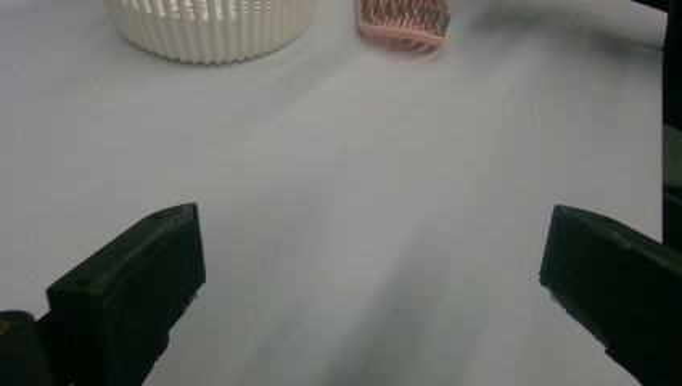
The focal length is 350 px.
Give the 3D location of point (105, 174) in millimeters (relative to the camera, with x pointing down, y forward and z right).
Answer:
(-9, 166, -113)

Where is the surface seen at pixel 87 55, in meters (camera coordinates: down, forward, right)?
(-0.086, 0.216, -0.159)

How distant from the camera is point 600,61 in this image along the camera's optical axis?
0.318 meters

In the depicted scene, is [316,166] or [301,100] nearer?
[316,166]

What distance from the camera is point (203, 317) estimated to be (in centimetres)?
13.3

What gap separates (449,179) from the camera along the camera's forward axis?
0.198 m

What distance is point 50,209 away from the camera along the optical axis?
0.495 feet

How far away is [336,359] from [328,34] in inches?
9.39

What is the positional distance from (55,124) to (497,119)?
264 millimetres

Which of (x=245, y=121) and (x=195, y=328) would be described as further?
(x=245, y=121)

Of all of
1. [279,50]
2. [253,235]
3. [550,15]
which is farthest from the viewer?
[550,15]

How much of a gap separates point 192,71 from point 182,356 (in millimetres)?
172

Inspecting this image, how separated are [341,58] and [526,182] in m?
0.153

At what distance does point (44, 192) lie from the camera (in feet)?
0.510

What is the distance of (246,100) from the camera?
0.213 meters

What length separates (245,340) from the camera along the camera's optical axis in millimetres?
130

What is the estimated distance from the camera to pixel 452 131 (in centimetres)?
22.5

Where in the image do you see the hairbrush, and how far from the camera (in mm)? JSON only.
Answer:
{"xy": [406, 23], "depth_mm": 277}

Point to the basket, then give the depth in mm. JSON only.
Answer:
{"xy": [211, 29], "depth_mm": 204}
